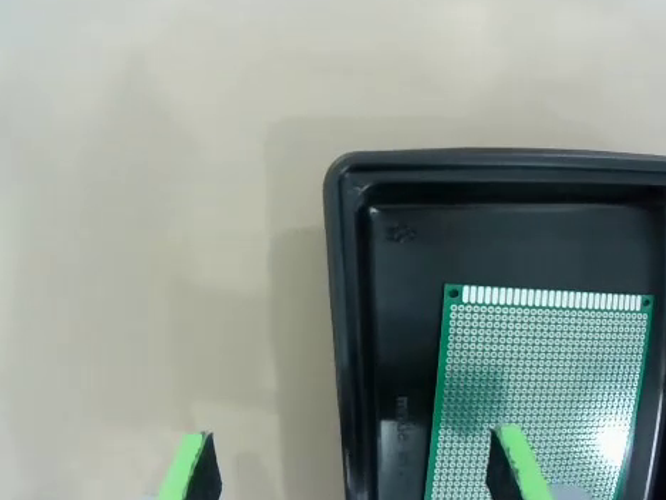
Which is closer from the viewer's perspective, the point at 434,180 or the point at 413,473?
the point at 434,180

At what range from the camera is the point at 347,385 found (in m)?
0.133

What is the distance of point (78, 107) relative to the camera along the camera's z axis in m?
0.162

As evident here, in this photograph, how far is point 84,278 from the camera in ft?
0.543

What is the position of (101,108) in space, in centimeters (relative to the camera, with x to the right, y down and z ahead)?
(-8.0, -5.0, 16.2)

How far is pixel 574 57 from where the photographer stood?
0.157m

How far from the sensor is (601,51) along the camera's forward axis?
0.514ft

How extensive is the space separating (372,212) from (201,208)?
2.17 inches

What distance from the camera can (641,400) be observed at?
16.3cm

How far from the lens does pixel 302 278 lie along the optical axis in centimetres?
16.4

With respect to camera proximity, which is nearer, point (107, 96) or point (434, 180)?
point (434, 180)

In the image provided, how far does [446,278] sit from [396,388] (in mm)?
40

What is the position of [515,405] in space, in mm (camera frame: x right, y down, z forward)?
(63, 53, 164)

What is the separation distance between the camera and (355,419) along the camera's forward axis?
0.439ft

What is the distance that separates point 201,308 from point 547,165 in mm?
116

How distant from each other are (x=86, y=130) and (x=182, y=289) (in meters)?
0.066

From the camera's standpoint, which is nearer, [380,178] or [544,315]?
[380,178]

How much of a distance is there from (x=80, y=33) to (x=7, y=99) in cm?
3.8

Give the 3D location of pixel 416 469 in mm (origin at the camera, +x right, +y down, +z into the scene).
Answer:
(29, 76, 166)

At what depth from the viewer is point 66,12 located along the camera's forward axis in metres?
0.160

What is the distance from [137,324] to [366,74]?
11.3cm
